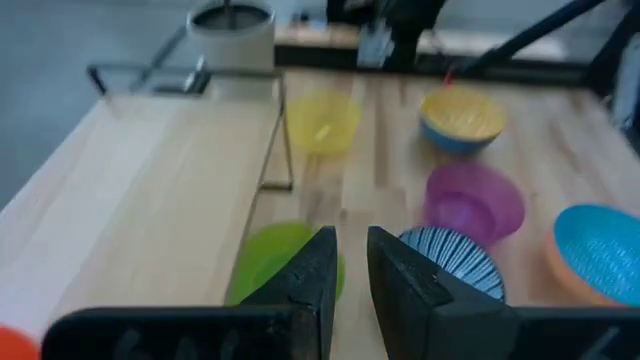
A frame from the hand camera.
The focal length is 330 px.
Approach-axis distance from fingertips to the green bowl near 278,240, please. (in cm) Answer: ~24.0 cm.
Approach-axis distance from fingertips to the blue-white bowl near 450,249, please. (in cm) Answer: ~21.2 cm.
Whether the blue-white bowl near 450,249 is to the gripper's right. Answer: Yep.
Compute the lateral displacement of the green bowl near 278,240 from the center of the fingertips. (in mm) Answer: Left: 63 mm.
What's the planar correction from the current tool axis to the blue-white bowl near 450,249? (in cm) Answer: Right: 12.9 cm and down: 13.4 cm.
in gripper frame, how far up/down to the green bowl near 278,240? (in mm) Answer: Down: 139 mm.
